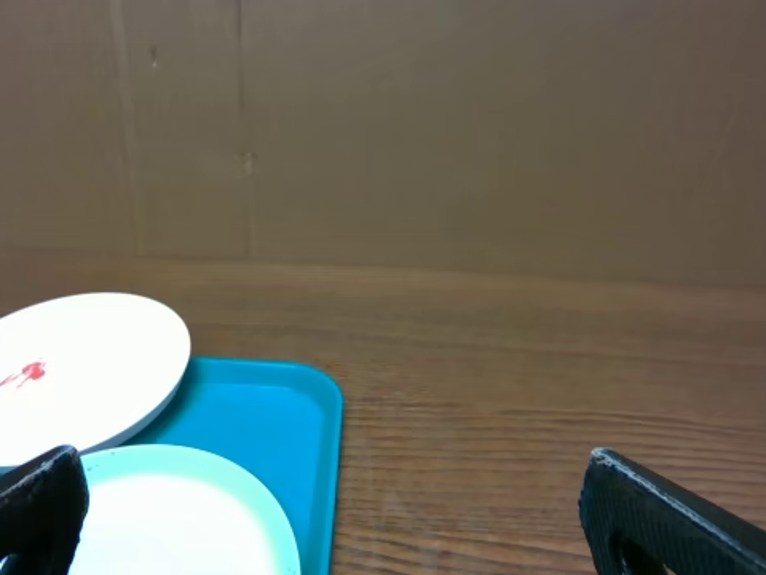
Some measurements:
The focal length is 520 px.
When the white plate located at (64,376) is dragged toward the photo's centre, which side of it trails, left or right?
left

Is more or less of the tray located at (256,409) found on the photo's left half than on its right half?
more

